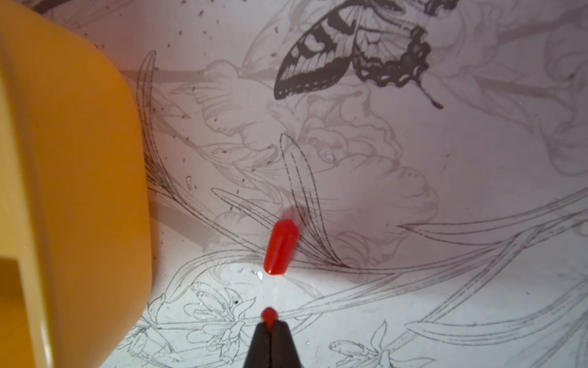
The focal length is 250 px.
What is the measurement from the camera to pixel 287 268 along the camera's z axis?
0.373 feet

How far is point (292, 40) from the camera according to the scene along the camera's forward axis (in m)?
0.107

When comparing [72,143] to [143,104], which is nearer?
[72,143]

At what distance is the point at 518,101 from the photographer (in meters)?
0.103

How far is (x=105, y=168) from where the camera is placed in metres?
0.084

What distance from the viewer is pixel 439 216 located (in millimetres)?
112

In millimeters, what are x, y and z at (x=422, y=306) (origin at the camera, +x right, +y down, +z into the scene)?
(58, 52, 118)

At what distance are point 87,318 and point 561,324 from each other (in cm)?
18.2

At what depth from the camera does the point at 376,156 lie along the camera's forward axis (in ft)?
0.363

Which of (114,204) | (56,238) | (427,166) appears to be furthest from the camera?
(427,166)

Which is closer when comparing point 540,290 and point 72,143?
point 72,143

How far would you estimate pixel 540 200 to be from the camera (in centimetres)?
10.7

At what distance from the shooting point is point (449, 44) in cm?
10.3

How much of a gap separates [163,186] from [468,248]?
142mm

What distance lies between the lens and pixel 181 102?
0.115 m

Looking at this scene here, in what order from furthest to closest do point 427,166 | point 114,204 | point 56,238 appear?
1. point 427,166
2. point 114,204
3. point 56,238

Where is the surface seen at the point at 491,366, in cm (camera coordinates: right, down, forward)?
(8.8, 7.7, 11.9)

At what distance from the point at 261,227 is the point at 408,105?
0.079 meters

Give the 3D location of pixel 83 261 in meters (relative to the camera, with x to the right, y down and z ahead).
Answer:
(-0.066, 0.023, 0.072)

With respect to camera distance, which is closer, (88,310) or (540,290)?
(88,310)

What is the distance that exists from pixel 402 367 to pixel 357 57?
0.438ft

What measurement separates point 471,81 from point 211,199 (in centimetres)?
11.7
